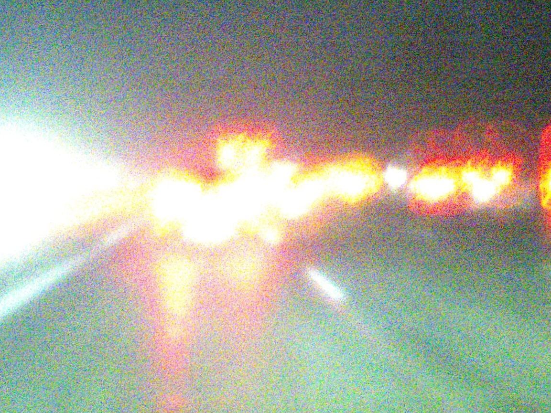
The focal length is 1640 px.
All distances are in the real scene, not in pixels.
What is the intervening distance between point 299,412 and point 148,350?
3.73 metres

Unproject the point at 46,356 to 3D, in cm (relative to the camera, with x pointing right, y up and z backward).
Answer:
(-188, -123, -1343)

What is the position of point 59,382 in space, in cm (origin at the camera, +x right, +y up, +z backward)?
(-156, -126, -1180)

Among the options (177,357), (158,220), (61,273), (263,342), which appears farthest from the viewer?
(158,220)

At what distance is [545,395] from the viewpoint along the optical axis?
37.0ft

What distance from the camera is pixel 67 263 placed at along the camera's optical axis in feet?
87.4

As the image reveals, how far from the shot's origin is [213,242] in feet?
95.0

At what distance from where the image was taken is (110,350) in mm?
13579

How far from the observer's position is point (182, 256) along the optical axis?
29.1 m

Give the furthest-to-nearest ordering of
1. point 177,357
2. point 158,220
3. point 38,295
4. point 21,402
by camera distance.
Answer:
point 158,220 → point 38,295 → point 177,357 → point 21,402

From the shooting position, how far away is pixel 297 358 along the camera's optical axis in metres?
13.4

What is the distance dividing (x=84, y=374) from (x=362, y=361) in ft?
7.44

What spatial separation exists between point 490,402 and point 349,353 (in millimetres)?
3067

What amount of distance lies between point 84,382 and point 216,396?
3.95 ft

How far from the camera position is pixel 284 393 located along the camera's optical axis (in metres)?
11.3

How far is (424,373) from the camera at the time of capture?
12563 mm

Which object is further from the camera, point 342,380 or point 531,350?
point 531,350

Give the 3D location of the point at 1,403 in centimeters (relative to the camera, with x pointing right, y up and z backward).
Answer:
(-178, -127, -1058)

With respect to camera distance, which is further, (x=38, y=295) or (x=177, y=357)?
(x=38, y=295)

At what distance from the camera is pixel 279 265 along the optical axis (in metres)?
29.0

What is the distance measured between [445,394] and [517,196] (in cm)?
6949

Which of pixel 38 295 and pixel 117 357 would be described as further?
pixel 38 295

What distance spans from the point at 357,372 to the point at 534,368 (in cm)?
140
